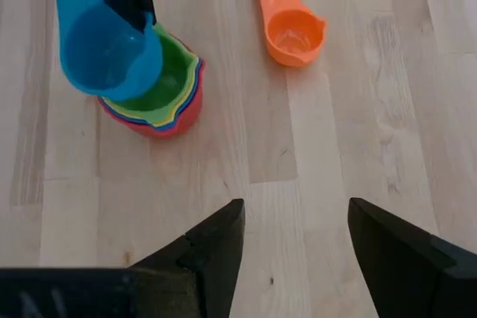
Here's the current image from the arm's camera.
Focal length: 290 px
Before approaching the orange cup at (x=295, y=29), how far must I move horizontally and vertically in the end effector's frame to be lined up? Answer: 1.9 cm right, 8.0 cm up.
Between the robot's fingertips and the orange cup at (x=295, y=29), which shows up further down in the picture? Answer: The robot's fingertips.
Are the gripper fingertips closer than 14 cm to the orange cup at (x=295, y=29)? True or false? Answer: False.
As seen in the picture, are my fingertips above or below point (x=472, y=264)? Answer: Above.
